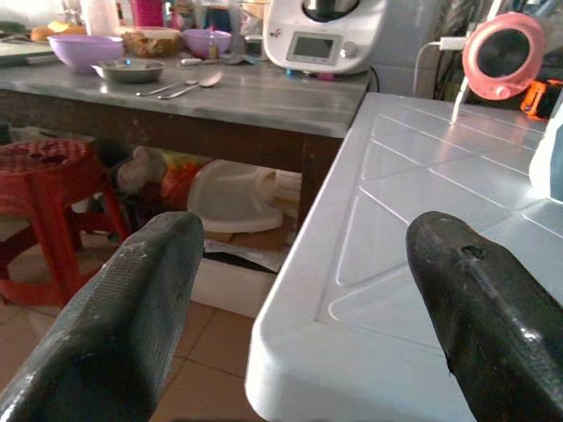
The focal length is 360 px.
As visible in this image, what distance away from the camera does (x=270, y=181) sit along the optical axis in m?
1.201

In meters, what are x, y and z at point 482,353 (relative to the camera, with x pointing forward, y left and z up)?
(0.065, -0.037, -0.027)

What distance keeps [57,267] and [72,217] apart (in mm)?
286

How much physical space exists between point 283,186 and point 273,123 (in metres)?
0.602

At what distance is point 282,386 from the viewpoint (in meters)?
0.149

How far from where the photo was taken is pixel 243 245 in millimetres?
975

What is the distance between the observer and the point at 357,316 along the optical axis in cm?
17.9

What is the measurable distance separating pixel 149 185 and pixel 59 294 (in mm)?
465

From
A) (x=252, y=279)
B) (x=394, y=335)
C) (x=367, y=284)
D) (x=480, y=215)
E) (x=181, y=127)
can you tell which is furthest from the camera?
(x=252, y=279)

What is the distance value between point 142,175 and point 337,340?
123.7 cm

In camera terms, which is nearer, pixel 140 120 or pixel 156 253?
pixel 156 253

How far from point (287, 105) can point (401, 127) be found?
18.7cm

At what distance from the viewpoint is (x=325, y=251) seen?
228mm

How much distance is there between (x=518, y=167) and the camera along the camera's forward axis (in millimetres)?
404

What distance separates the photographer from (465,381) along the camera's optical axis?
0.071m

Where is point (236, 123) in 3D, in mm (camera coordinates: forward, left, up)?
(549, 72, 132)

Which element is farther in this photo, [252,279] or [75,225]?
[75,225]

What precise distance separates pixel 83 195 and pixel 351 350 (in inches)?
38.40

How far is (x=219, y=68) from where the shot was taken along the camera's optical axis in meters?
0.865

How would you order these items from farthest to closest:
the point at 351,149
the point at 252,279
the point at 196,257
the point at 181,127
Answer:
the point at 252,279 → the point at 181,127 → the point at 351,149 → the point at 196,257

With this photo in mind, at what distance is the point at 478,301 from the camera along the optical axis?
66mm

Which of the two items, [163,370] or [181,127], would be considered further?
[181,127]

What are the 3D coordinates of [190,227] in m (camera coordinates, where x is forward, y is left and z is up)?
(0.093, 0.024, -0.005)
